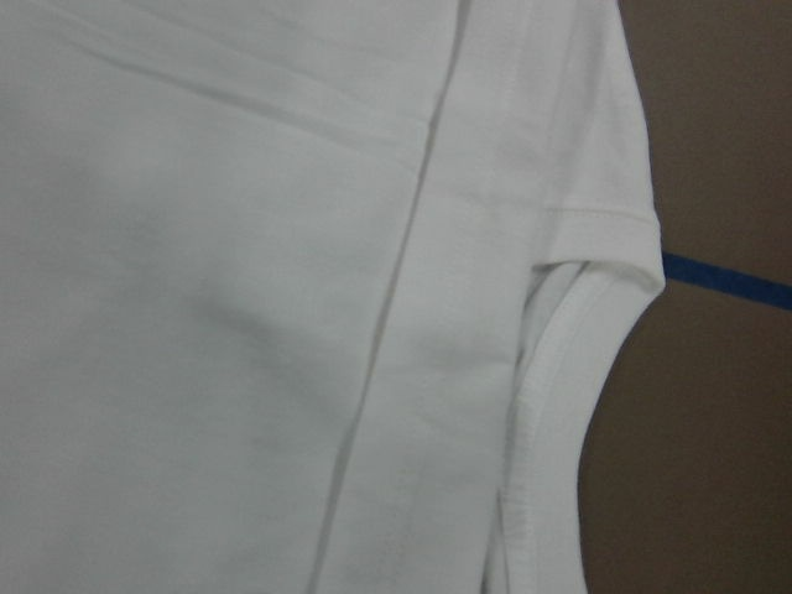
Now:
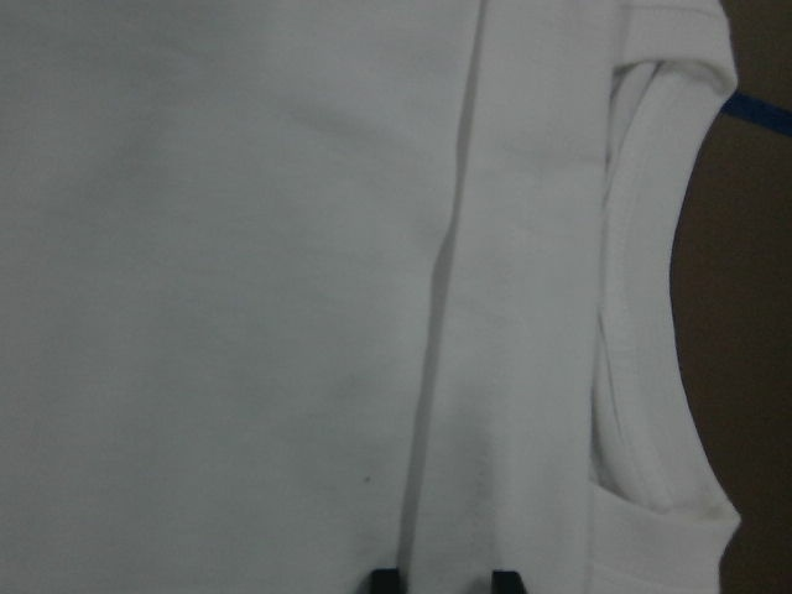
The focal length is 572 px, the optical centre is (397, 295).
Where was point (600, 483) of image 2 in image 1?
out of view
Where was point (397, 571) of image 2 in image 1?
out of view
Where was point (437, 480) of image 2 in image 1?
out of view
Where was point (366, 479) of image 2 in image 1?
out of view
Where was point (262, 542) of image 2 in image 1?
out of view
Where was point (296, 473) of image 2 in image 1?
out of view
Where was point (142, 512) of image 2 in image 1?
out of view
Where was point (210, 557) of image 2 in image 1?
out of view
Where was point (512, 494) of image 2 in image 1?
out of view
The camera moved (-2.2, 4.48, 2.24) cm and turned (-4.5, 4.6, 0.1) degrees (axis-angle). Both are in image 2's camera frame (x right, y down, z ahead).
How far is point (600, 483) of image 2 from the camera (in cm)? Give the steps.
Same point in image 1: out of view, so can't triangulate
Depth by eye ≈ 17.9 cm
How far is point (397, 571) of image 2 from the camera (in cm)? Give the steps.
Same point in image 1: out of view, so can't triangulate
Depth by eye ≈ 15.4 cm
